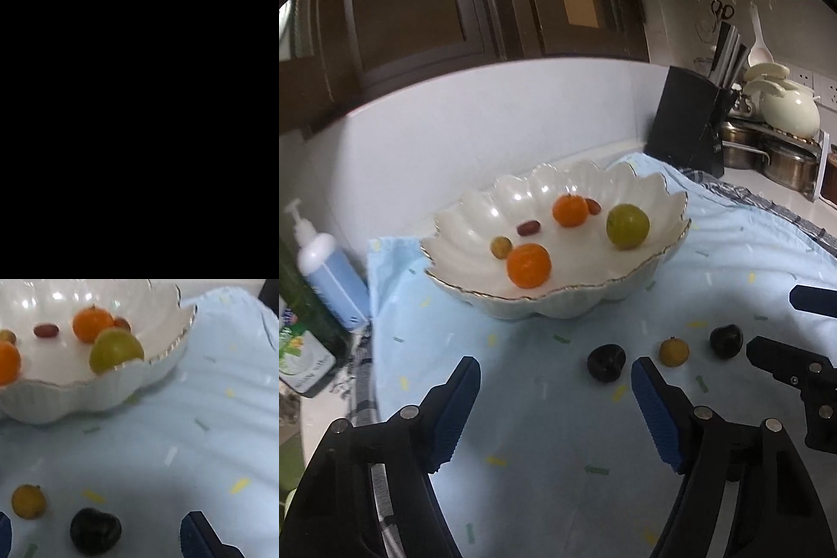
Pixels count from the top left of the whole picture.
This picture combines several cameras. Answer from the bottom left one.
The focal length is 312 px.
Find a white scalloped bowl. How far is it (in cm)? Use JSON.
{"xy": [51, 407], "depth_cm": 20.7}
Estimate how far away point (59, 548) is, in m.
0.17
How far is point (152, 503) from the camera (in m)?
0.19
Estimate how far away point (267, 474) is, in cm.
20.1
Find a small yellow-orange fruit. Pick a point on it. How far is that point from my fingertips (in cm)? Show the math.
Where the fingertips would meet: pixel (98, 516), depth ≈ 12.9 cm
Small yellow-orange fruit: pixel (29, 501), depth ≈ 18.3 cm
Forward = object depth − fingertip depth = 18.3 − 12.9 = 5.4 cm
Right of the fingertips ≈ -4.2 cm
Down from the fingertips ≈ 0.7 cm
Straight-line distance = √(forward² + right² + down²) = √(5.4² + (-4.2)² + 0.7²) = 6.9 cm
